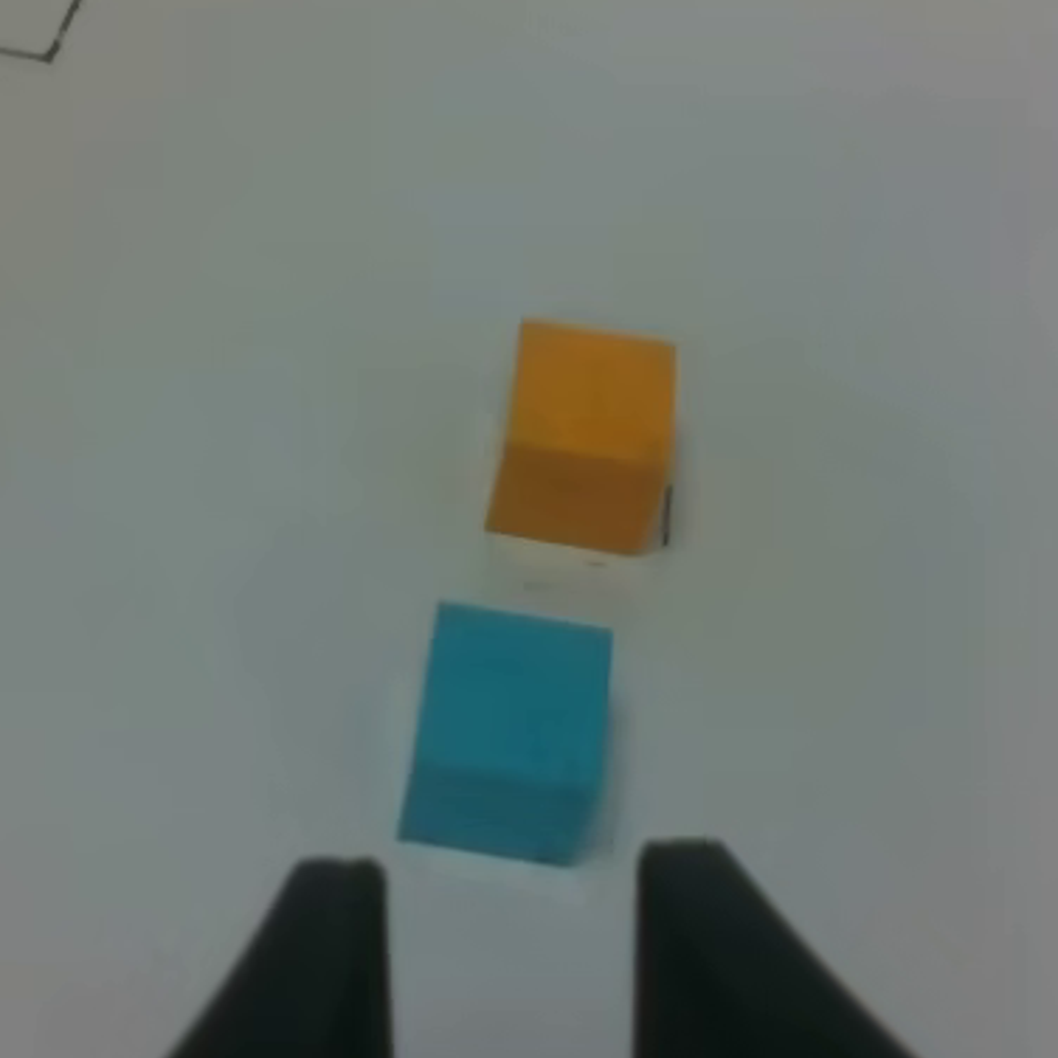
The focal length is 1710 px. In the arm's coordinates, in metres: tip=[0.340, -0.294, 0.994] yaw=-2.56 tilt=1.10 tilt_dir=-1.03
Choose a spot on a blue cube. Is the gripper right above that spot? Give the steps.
Blue cube: pixel (510, 741)
Where the gripper would land: below the picture
Gap right in the picture ≈ 0.035 m
Gap up in the picture ≈ 0.139 m
Picture right, in the arm's axes = (cos(yaw), sin(yaw)) = (cos(-2.56), sin(-2.56)) = (-0.836, -0.549)
Picture up, in the arm's axes = (-sin(yaw), cos(yaw)) = (0.549, -0.836)
Move = gap right * picture right + gap up * picture up = 0.035 * (-0.836, -0.549) + 0.139 * (0.549, -0.836) = (0.047, -0.135) m
Goal = tip + move = (0.340, -0.294) + (0.047, -0.135) = (0.387, -0.429) m
Length of the move = sqrt(0.047^2 + (-0.135)^2) = 0.143 m
Lined up (within 0.02 m)? 0.143 >= 0.02, so no
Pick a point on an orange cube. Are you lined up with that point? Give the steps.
Orange cube: pixel (592, 420)
Where the gripper would land: below the picture
Gap right in the picture ≈ 0.057 m
Gap up in the picture ≈ 0.226 m
Picture right, in the arm's axes = (cos(yaw), sin(yaw)) = (cos(-2.56), sin(-2.56)) = (-0.836, -0.549)
Picture up, in the arm's axes = (-sin(yaw), cos(yaw)) = (0.549, -0.836)
Move = gap right * picture right + gap up * picture up = 0.057 * (-0.836, -0.549) + 0.226 * (0.549, -0.836) = (0.076, -0.220) m
Goal = tip + move = (0.340, -0.294) + (0.076, -0.220) = (0.416, -0.514) m
Length of the move = sqrt(0.076^2 + (-0.220)^2) = 0.233 m
Lined up (within 0.02 m)? 0.233 >= 0.02, so no
